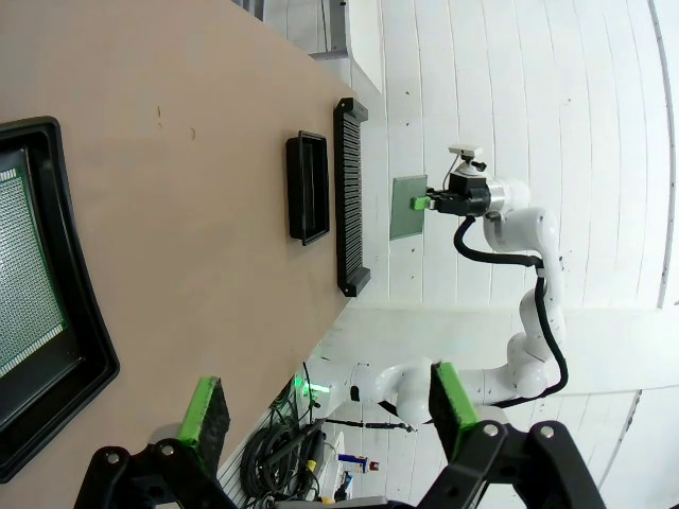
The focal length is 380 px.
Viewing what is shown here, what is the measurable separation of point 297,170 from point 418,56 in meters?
1.672

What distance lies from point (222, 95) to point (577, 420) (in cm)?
264.4

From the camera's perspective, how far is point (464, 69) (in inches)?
71.58

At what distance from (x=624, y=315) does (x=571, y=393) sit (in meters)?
0.571

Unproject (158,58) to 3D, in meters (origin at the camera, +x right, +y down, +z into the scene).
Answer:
(-0.168, -0.188, 0.299)

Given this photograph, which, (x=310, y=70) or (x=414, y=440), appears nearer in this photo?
(x=310, y=70)

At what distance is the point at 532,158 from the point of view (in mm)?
1827

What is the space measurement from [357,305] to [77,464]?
2.021 metres

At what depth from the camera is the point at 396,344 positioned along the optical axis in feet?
7.096

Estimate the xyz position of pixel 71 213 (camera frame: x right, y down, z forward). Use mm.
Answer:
(-171, -29, 204)

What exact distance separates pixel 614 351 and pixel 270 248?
2212 millimetres

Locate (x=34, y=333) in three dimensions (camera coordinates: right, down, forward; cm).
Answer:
(-20.5, 5.0, 19.8)

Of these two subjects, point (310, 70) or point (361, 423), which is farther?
point (361, 423)

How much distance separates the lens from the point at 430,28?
5.926ft

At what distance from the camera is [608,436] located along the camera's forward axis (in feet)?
6.414

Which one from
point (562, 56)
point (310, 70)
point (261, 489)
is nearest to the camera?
point (310, 70)

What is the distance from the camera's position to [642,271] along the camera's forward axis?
1745mm

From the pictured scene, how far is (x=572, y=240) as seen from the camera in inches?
72.97

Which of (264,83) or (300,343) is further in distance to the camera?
(300,343)

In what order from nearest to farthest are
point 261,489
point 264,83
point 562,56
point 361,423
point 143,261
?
point 143,261 → point 264,83 → point 261,489 → point 562,56 → point 361,423

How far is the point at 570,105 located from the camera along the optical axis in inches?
66.78

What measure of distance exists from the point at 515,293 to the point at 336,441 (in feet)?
4.180

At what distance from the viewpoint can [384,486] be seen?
2463mm
